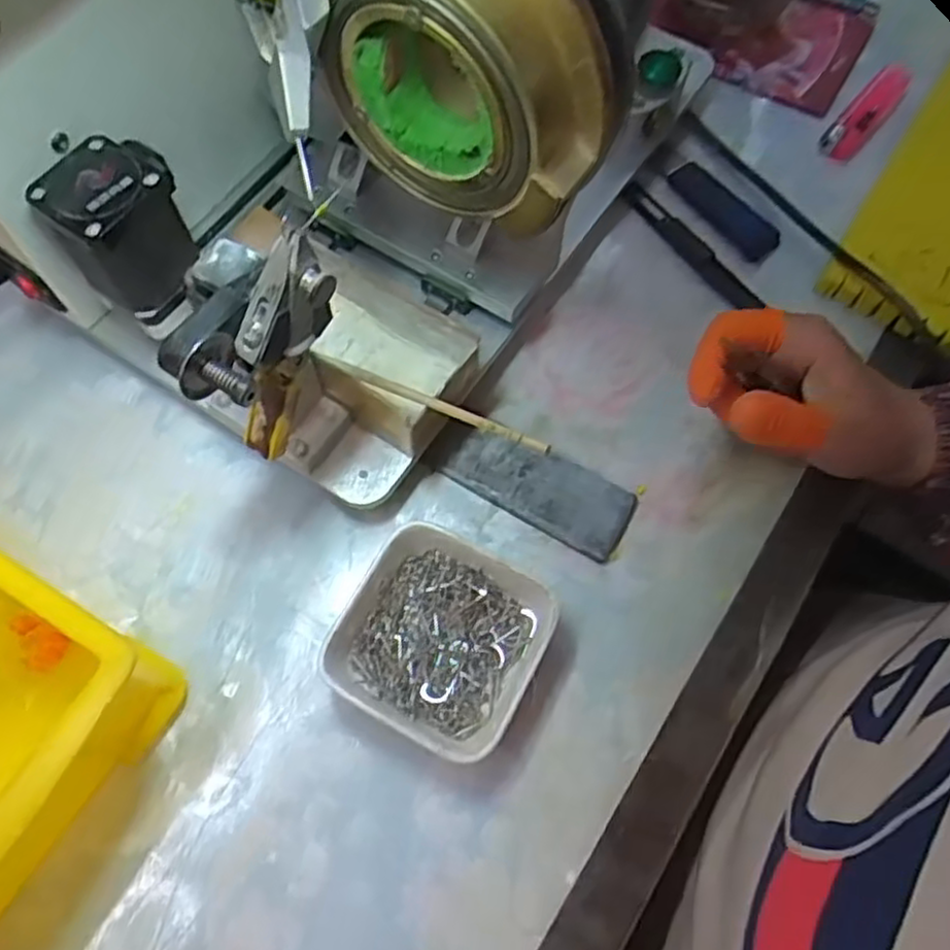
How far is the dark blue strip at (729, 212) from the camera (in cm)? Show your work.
Endpoints: (679, 166), (770, 254)
Real span ≈ 7.1 cm
Apparent span = √((770 − 679)² + (254 − 166)²) = 127 px
Focal length ≈ 760 px
Depth = focal length × real span ÷ apparent span = 760 × 7.1 ÷ 127 = 42.5 cm
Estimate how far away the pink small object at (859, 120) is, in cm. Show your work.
Endpoints: (906, 68), (828, 157)
Real span ≈ 7.1 cm
Apparent span = √((906 − 828)² + (157 − 68)²) = 118 px
Depth = focal length × real span ÷ apparent span = 760 × 7.1 ÷ 118 = 45.7 cm
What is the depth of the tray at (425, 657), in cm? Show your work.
Endpoints: (354, 590), (527, 689)
Real span ≈ 8.4 cm
Apparent span = √((527 − 354)² + (689 − 590)²) = 199 px
Depth = focal length × real span ÷ apparent span = 760 × 8.4 ÷ 199 = 32.1 cm
